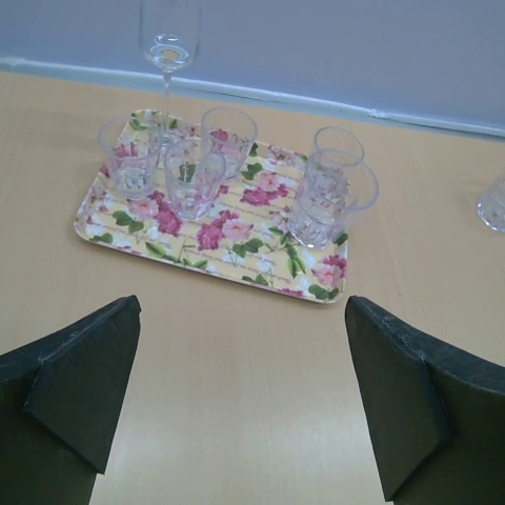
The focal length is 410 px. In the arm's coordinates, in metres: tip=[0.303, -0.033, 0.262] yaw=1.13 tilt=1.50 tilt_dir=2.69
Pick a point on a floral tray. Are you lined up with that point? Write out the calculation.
Floral tray: pixel (195, 261)
Where the gripper would land if lowered straight down: (188, 442)
Offset right in the picture ~ -0.011 m
Offset up in the picture ~ 0.177 m
Picture right, in the arm's axes = (cos(yaw), sin(yaw)) = (cos(1.13), sin(1.13)) = (0.427, 0.904)
Picture up, in the arm's axes = (-sin(yaw), cos(yaw)) = (-0.904, 0.427)
Move = offset right * picture right + offset up * picture up = -0.011 * (0.427, 0.904) + 0.177 * (-0.904, 0.427) = (-0.165, 0.066) m
Goal = tip + move = (0.303, -0.033) + (-0.165, 0.066) = (0.138, 0.033) m
Length of the move = sqrt((-0.165)**2 + 0.066**2) = 0.178 m
Lined up (within 0.02 m)? 0.178 >= 0.02, so no
